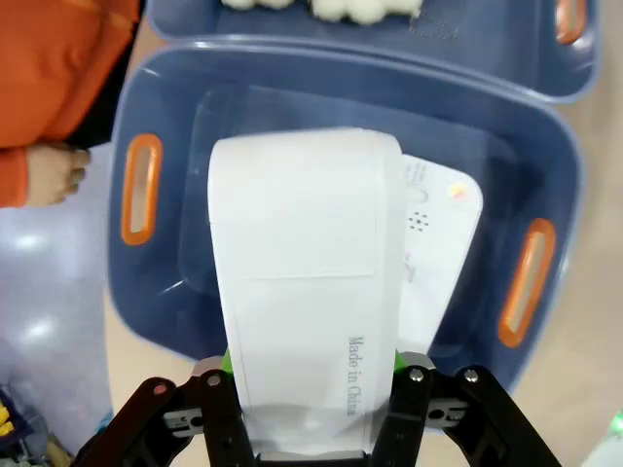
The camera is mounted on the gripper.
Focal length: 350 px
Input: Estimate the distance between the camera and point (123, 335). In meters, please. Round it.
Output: Roughly 0.35 metres from the viewpoint.
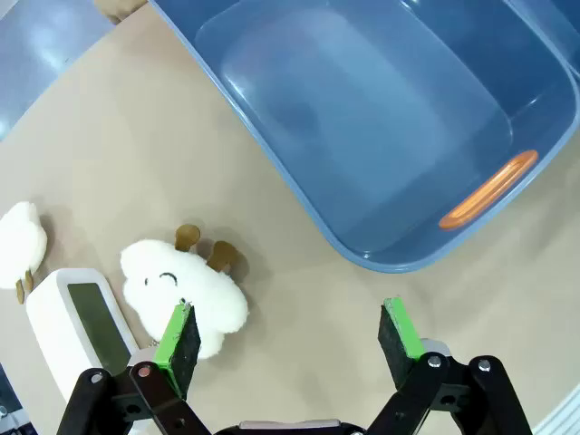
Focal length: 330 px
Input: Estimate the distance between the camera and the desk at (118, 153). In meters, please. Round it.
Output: Roughly 0.27 metres from the viewpoint.
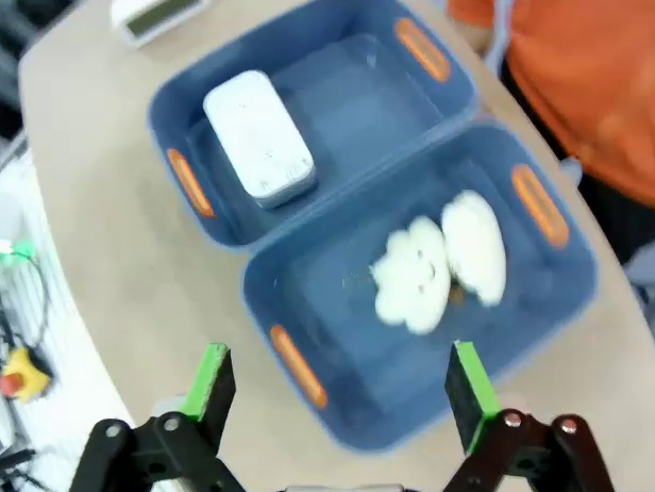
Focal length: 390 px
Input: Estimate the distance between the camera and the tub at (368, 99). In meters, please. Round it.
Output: Roughly 0.41 metres from the viewpoint.
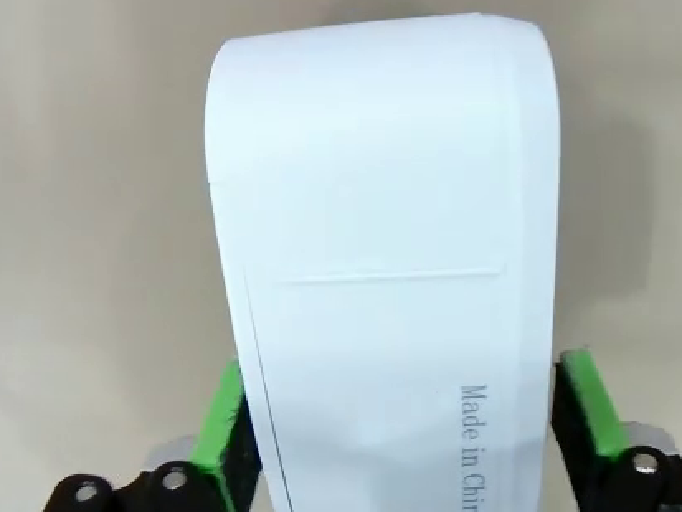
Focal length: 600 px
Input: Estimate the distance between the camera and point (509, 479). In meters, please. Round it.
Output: Roughly 0.09 metres from the viewpoint.
